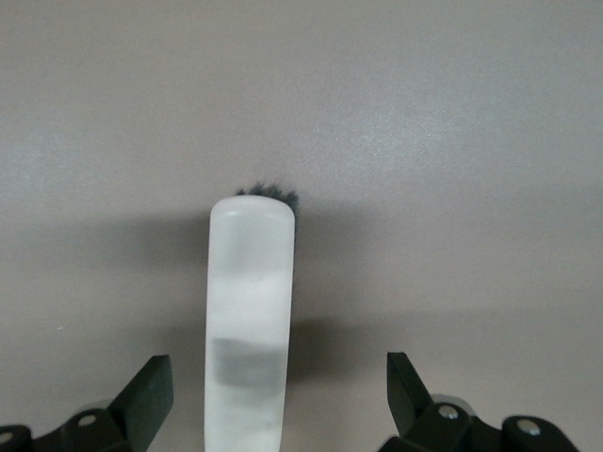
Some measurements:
1. In a straight line, how far is the brush handle located at <252, 228> from the fingertips?
A. 21.8 cm
B. 6.1 cm
C. 11.5 cm
B.
